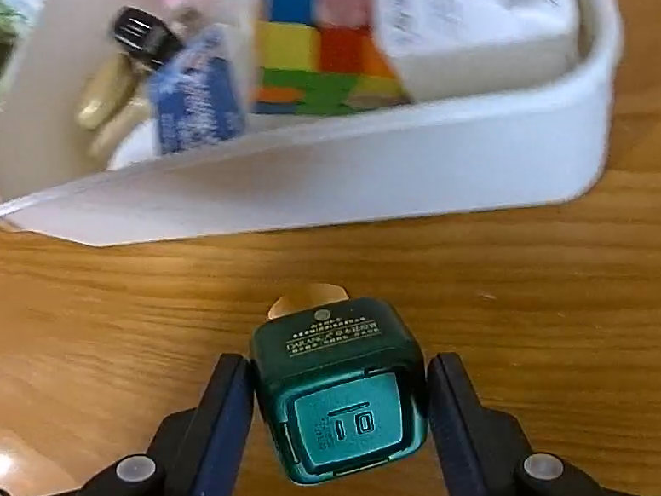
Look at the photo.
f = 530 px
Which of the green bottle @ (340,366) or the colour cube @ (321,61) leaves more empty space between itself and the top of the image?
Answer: the green bottle
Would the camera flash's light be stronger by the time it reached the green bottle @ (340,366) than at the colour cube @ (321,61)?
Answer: yes
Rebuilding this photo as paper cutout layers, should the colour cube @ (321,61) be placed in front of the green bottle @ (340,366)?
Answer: no
